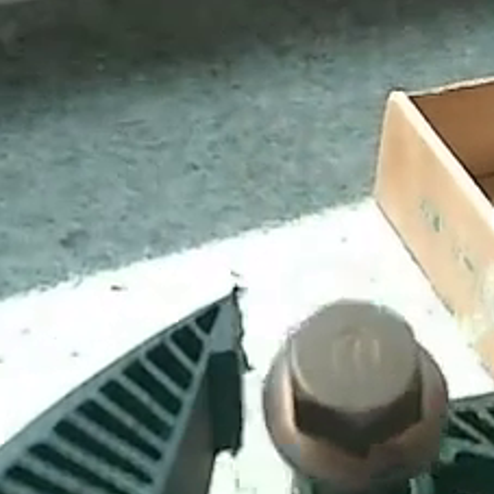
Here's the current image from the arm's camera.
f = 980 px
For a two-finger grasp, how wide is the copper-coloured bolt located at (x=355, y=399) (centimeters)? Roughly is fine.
Roughly 2cm.

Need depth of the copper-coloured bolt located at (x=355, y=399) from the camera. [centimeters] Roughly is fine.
10cm.

